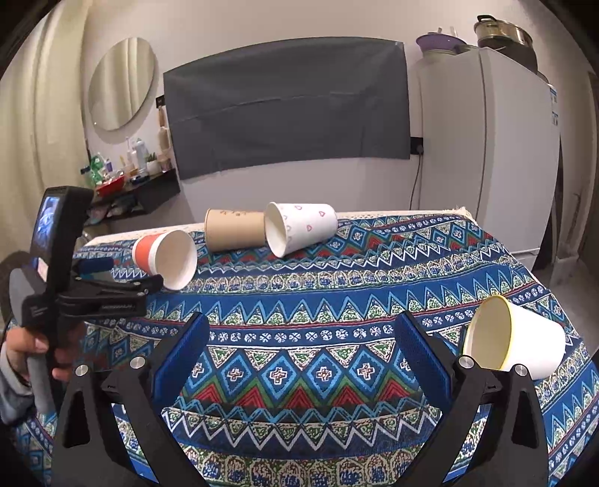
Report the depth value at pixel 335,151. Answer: 0.952 m
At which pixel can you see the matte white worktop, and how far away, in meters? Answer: I don't see any matte white worktop in this image.
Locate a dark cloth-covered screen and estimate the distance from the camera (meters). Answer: 288,105, 0.850 m
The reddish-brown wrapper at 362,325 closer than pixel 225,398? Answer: This image doesn't seem to have a reddish-brown wrapper in it.
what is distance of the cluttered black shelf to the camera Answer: 0.790 m
